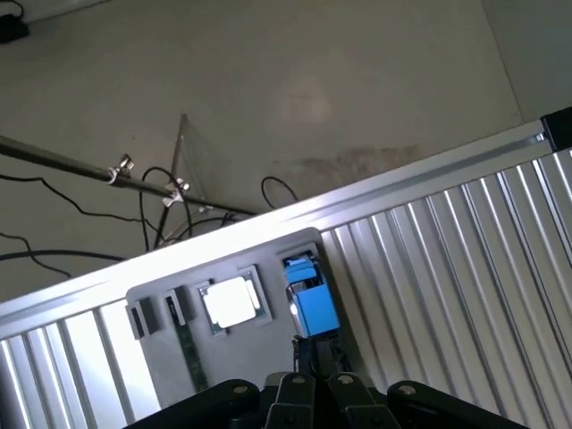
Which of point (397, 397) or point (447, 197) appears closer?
point (397, 397)

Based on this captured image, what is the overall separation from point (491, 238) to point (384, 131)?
926 mm

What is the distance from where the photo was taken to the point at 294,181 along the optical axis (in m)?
1.211

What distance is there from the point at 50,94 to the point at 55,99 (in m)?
0.030

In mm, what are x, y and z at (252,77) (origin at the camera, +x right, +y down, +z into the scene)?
(-117, -502, 1246)

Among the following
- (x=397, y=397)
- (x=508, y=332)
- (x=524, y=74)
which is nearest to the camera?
(x=397, y=397)

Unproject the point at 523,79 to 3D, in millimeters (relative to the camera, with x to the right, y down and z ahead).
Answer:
(795, -466, 1162)

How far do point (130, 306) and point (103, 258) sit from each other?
3.358ft

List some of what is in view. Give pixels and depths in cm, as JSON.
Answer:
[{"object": "disk", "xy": [311, 300], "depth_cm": 20.2}]

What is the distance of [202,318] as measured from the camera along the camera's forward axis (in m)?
0.348

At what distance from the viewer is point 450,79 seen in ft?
4.010

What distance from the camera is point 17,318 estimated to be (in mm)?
364

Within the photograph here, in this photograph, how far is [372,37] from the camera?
124.8cm

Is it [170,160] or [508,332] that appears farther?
[170,160]

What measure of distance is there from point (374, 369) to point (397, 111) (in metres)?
1.058

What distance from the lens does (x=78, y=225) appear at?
123.3 centimetres

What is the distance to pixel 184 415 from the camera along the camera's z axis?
0.089 meters

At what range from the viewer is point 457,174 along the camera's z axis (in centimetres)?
36.3
